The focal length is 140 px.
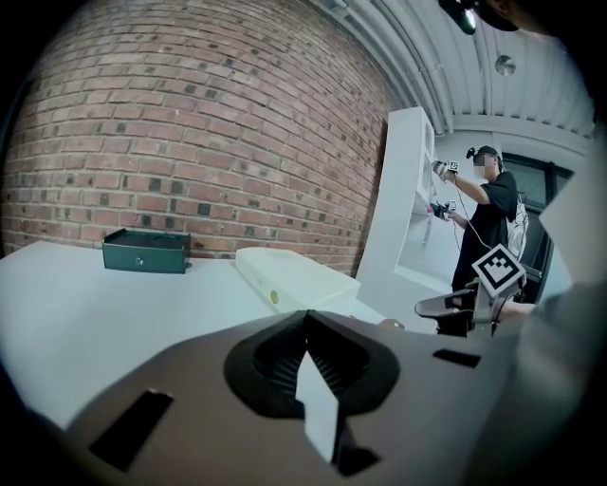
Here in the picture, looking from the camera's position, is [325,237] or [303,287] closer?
[303,287]

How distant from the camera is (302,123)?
0.54 m

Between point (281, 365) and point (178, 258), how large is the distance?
15.51 inches

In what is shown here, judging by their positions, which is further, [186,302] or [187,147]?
[187,147]

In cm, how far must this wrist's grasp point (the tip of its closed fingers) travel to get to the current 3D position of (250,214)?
50.4

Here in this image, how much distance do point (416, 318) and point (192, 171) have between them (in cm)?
122.2

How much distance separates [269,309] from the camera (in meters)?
0.29

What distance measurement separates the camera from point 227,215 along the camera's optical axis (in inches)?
18.97

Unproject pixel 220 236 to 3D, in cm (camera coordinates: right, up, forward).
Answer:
(-31.4, 1.9, 48.7)

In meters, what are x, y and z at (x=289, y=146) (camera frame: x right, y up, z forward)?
(-0.067, 0.404, 0.541)

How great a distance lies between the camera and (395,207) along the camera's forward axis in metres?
0.81

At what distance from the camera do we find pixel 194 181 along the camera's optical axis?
1.269ft

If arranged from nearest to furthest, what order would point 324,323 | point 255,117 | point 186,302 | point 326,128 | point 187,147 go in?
point 324,323 → point 186,302 → point 187,147 → point 255,117 → point 326,128

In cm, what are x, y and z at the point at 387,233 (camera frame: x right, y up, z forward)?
(52.2, 5.1, 84.3)

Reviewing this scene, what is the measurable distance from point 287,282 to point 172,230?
436mm

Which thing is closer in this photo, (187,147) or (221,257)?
(187,147)

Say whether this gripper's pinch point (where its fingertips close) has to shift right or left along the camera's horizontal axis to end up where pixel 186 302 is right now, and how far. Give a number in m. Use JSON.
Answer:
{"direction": "left", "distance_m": 0.250}

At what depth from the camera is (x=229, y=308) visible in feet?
0.86

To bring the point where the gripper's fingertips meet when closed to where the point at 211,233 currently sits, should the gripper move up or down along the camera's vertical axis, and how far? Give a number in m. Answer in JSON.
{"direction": "up", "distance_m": 0.086}

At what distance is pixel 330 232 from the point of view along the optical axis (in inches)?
32.10

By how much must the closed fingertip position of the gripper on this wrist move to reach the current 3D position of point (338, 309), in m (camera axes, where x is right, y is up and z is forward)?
(0.074, -0.117, 0.225)

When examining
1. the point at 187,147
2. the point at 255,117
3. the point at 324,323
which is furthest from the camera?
the point at 255,117

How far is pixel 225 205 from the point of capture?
46.9cm

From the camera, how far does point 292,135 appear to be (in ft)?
1.74

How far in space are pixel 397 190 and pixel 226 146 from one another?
950mm

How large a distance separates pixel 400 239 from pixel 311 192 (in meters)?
0.60

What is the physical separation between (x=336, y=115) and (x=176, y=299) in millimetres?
993
